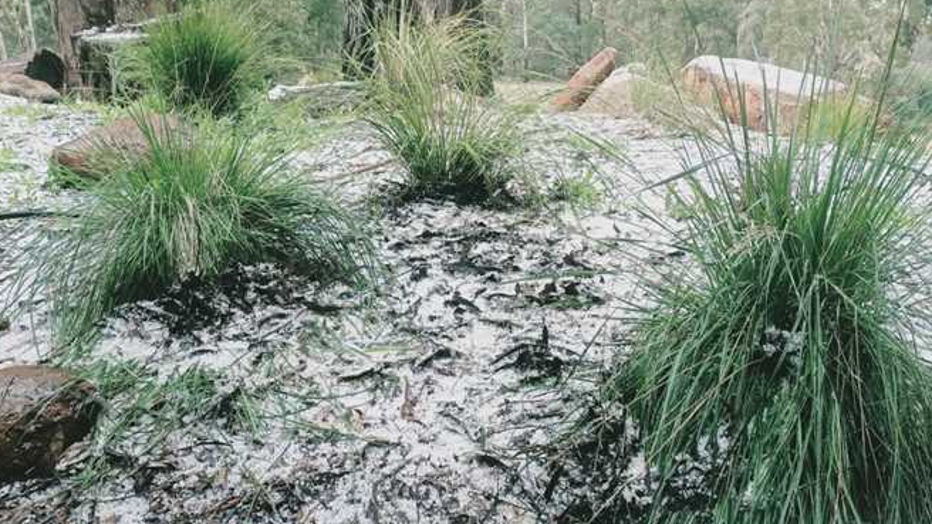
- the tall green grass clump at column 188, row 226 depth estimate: 169 cm
